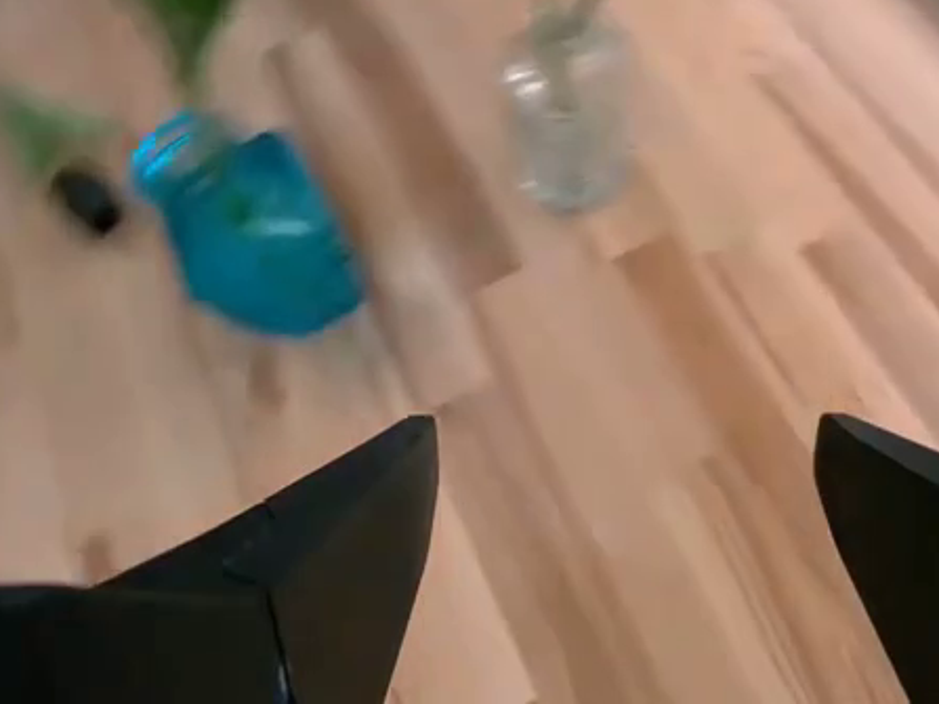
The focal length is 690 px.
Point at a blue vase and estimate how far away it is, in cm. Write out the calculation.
Pixel: (234, 192)
Endpoints: (177, 259), (318, 187)
Size in pixels = √((318 − 177)² + (259 − 187)²) = 158 px
Real size ≈ 6.5 cm
Depth = focal length × real size ÷ size in pixels = 690 × 6.5 ÷ 158 = 28.4 cm
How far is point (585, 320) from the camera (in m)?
0.369
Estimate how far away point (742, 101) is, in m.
0.414
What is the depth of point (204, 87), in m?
0.447
